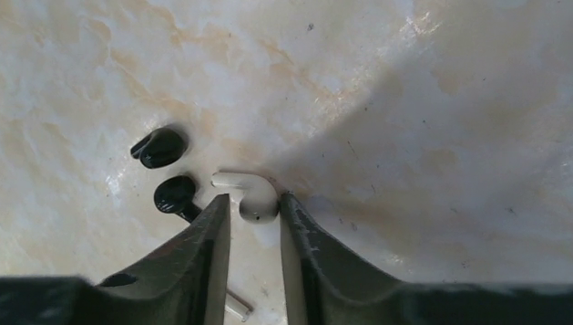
Point (238, 74) appears at a camera distance of 0.143 m.
Comparing point (556, 131) with point (355, 177), the object at greater depth is point (355, 177).
The photo places point (374, 85) at a depth of 0.124 m.
Seen from the camera, point (93, 187) lies at a depth of 0.203 m.
The depth at point (439, 20) is 0.110 m.
As the crow flies, point (439, 20) to point (93, 187) is 0.179 m.
Along the camera's viewing axis, point (45, 253) is 0.247 m out.
A string stretched from point (238, 74) to point (45, 253) would measure 0.195 m.
